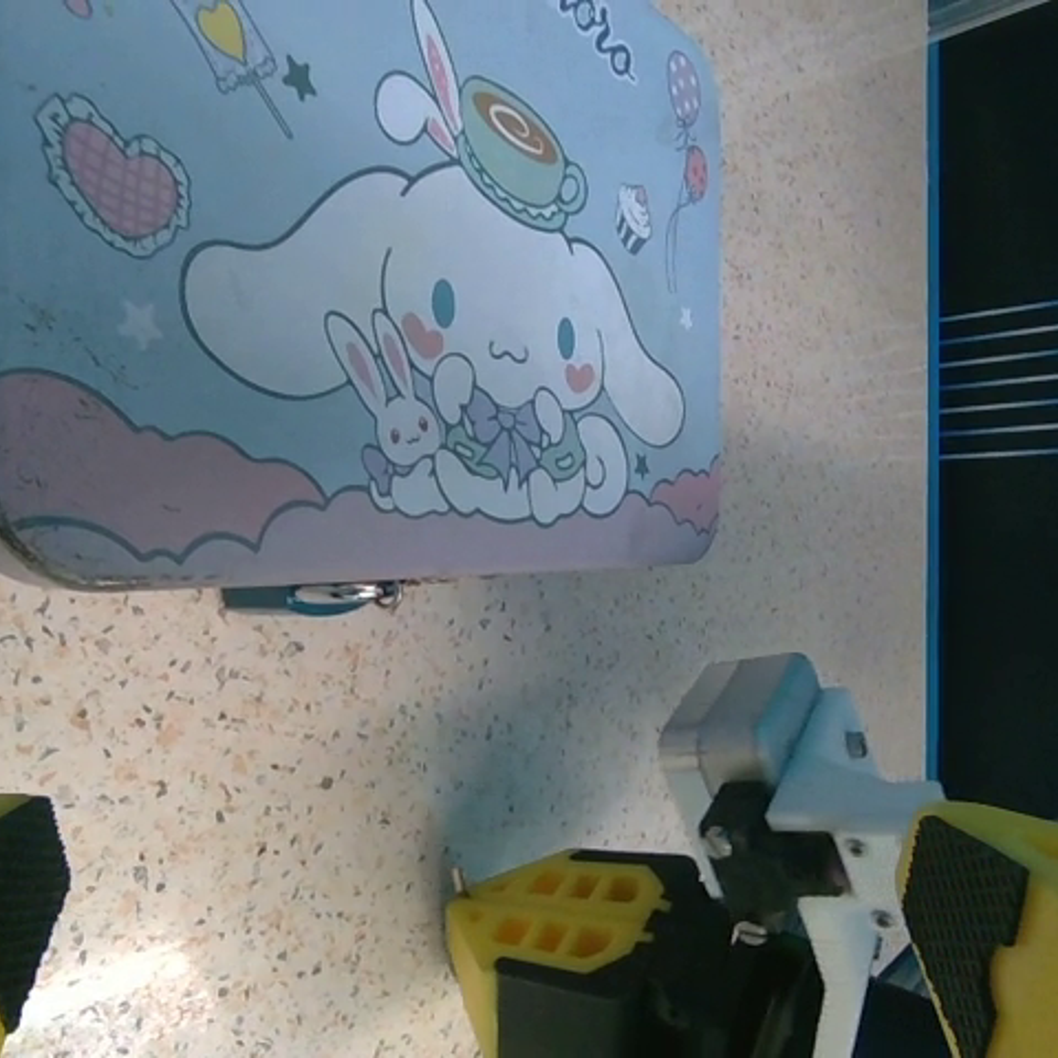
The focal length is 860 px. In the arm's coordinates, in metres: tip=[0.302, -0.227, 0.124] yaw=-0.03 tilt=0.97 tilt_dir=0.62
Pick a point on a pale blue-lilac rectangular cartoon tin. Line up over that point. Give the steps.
Pale blue-lilac rectangular cartoon tin: at (250, 292)
Spot straight below the gripper: (40, 720)
Offset right in the image ≈ -0.004 m
Offset up in the image ≈ 0.068 m
Image right, in the arm's axes = (cos(yaw), sin(yaw)) = (cos(-0.03), sin(-0.03)) = (1.000, -0.030)
Image up, in the arm's axes = (-sin(yaw), cos(yaw)) = (0.030, 1.000)
Move = offset right × image right + offset up × image up = -0.004 × (1.000, -0.030) + 0.068 × (0.030, 1.000) = (-0.002, 0.068) m
Target = tip + move = (0.302, -0.227) + (-0.002, 0.068) = (0.300, -0.159) m
Distance to move = √((-0.002)² + 0.068²) = 0.068 m
Lined up before moving (within 0.02 m)? 0.068 ≥ 0.02, so no
